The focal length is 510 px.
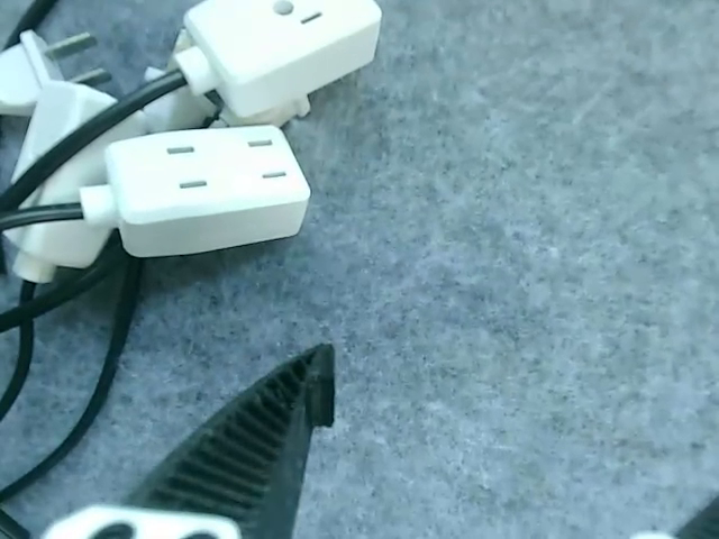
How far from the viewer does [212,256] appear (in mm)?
164

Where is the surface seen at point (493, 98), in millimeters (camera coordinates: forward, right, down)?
(171, 40, -58)

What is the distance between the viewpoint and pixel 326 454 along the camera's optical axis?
155 millimetres

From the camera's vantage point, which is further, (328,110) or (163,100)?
(328,110)

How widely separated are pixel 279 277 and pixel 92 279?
0.178ft

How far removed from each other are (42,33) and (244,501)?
0.175m

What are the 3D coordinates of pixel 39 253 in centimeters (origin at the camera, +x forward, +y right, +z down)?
(13.9, -9.1, -0.5)

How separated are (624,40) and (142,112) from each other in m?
0.157

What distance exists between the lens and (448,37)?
173mm

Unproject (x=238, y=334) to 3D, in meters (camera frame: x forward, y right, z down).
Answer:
(0.160, -0.043, 0.020)

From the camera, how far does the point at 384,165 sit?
0.168 metres

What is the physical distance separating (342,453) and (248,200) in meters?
0.081

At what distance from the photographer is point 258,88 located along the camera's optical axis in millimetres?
138

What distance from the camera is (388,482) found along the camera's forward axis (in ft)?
0.506

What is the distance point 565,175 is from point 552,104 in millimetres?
25

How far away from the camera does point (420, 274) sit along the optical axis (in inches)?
6.41

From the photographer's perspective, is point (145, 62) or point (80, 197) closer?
point (80, 197)

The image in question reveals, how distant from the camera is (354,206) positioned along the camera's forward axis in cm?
16.6

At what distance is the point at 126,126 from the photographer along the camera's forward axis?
13.6 cm

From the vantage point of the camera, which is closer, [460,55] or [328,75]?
[328,75]

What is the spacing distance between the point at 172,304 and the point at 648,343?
15.1 cm
